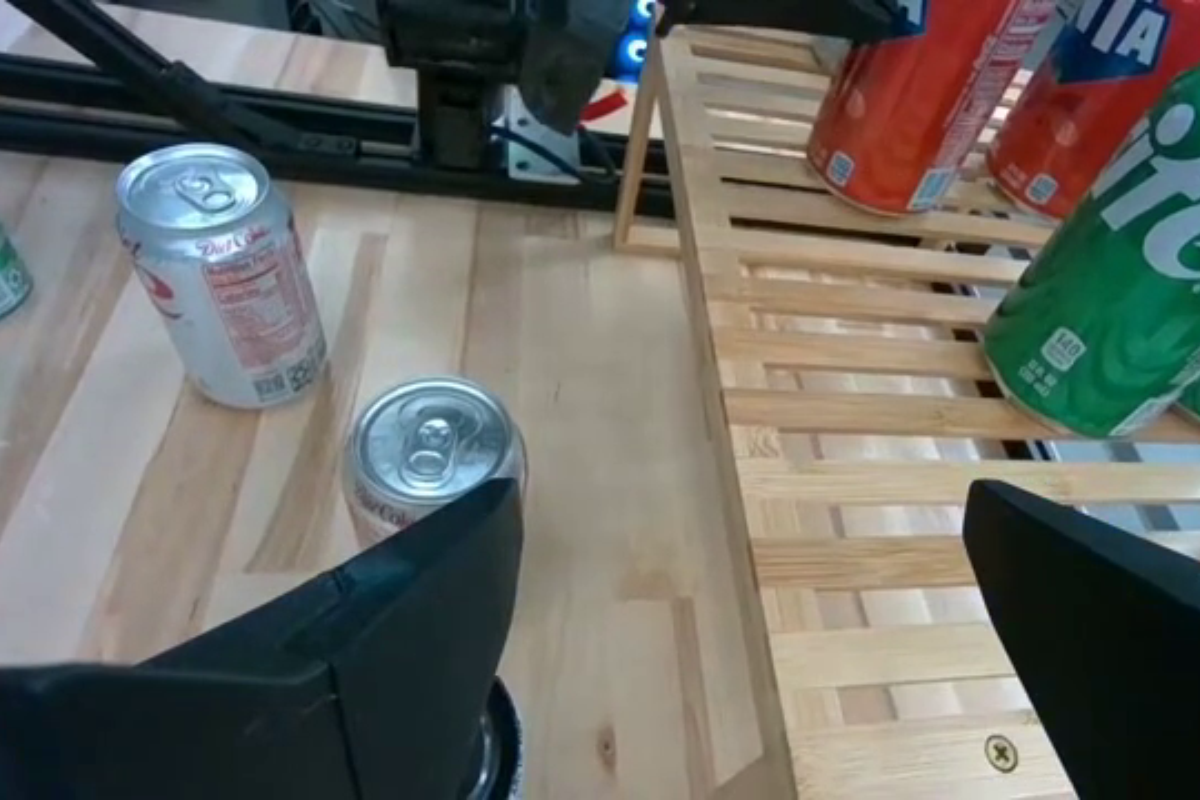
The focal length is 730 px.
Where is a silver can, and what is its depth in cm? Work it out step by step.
Position in the image: (436, 441)
Edges: (344, 480), (508, 417)
Apparent span = √((508 − 344)² + (480 − 417)²) = 176 px
Real span ≈ 5.8 cm
Depth = focal length × real span ÷ apparent span = 730 × 5.8 ÷ 176 = 24.1 cm
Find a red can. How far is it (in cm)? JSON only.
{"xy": [1132, 43], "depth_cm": 27.8}
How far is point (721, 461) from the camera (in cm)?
22.9
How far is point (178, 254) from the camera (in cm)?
28.8
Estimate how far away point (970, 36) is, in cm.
25.5
